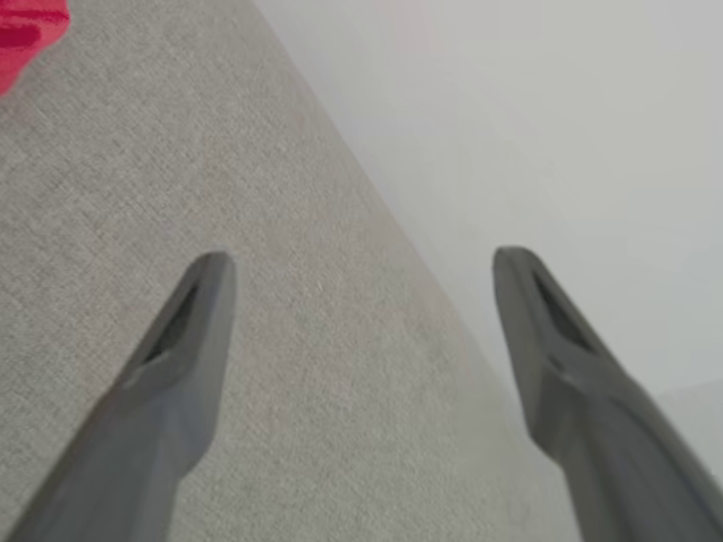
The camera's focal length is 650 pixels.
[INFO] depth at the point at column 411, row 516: 0.296 meters.
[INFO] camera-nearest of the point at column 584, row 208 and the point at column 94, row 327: The point at column 94, row 327.
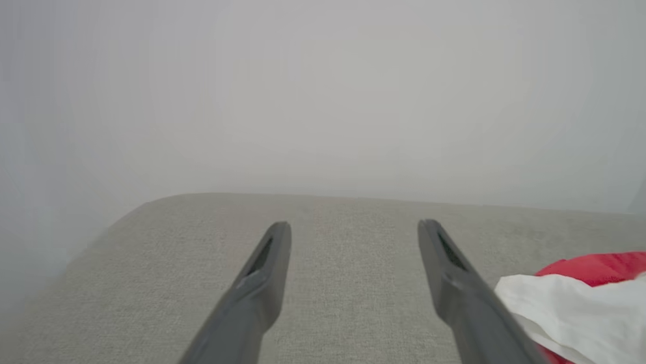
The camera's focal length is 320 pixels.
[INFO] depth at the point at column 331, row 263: 0.327 meters.
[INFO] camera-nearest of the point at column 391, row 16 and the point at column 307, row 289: The point at column 307, row 289.
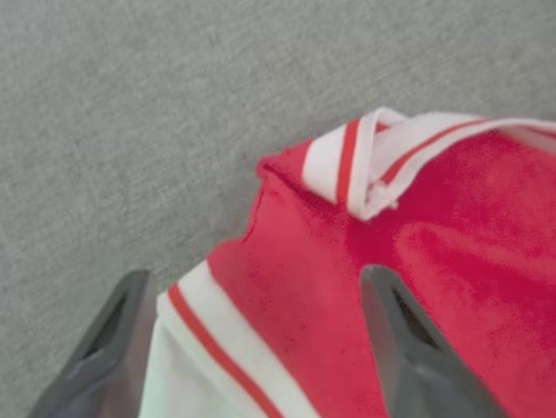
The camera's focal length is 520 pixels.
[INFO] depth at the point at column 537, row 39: 0.172 meters.
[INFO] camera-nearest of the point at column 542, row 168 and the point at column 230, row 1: The point at column 542, row 168.
